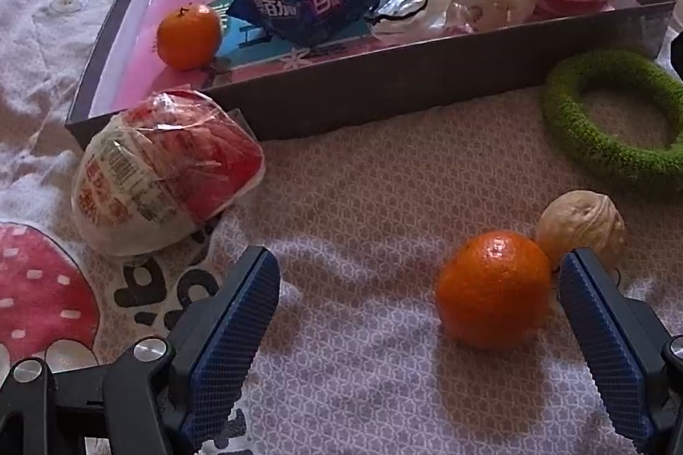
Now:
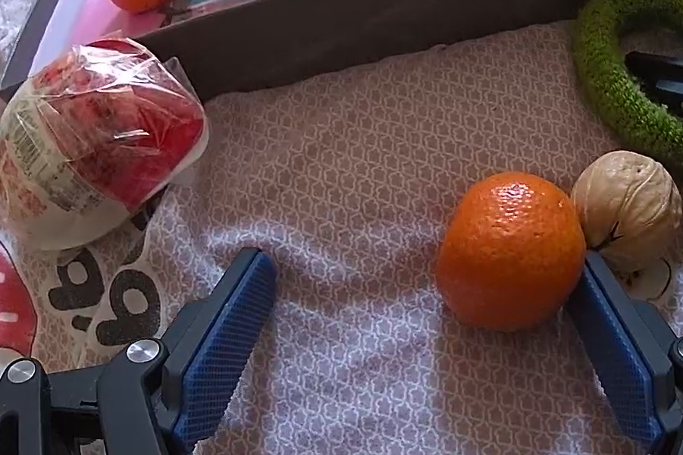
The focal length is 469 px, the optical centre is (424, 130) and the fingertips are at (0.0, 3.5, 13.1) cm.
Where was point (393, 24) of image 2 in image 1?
[400, 90]
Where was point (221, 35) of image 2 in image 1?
[263, 94]
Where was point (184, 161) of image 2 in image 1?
[245, 187]
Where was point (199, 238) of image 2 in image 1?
[253, 246]
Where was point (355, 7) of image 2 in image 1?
[371, 77]
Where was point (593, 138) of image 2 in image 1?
[557, 172]
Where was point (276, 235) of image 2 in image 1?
[315, 246]
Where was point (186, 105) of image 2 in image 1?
[249, 145]
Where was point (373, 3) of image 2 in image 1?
[385, 74]
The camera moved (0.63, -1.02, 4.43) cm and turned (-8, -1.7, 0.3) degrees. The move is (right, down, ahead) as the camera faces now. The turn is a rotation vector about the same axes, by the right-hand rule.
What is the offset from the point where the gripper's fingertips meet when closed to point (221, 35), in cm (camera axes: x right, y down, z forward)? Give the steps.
Match in image 1: (263, 94)
Lens distortion: too large to triangulate
Depth by eye ~ 13.2 cm
Right of the camera ~ -6.2 cm
Down from the camera ~ -2.9 cm
From the fingertips = (right, down, depth) - fingertips = (-6.2, -2.9, 13.2) - (0.0, 3.5, 13.1) = (-6.2, -6.4, 0.1) cm
Would the fingertips close on that exact spot? no
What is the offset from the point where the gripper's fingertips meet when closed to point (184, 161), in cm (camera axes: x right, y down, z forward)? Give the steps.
Match in image 1: (245, 187)
Lens distortion: too large to triangulate
Depth by eye ~ 11.5 cm
Right of the camera ~ -6.5 cm
Down from the camera ~ 0.8 cm
From the fingertips = (right, down, depth) - fingertips = (-6.5, 0.8, 11.5) - (0.0, 3.5, 13.1) = (-6.5, -2.7, -1.6) cm
Would the fingertips close on that exact spot? no
